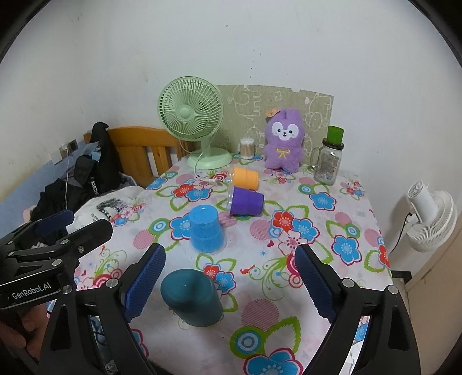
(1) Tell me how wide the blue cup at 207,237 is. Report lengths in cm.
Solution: Approximately 5.7 cm
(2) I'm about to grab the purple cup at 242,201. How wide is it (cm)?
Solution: Approximately 8.0 cm
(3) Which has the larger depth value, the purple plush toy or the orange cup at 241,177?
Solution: The purple plush toy
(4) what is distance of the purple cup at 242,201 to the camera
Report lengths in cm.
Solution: Approximately 38.0 cm
